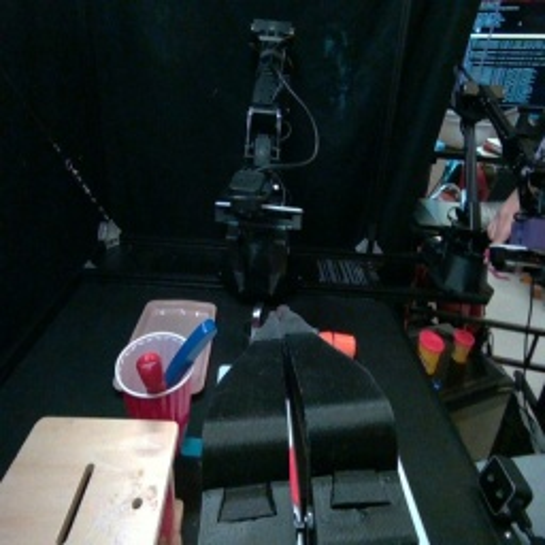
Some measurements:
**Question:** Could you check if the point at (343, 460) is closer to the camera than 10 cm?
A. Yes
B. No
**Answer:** A

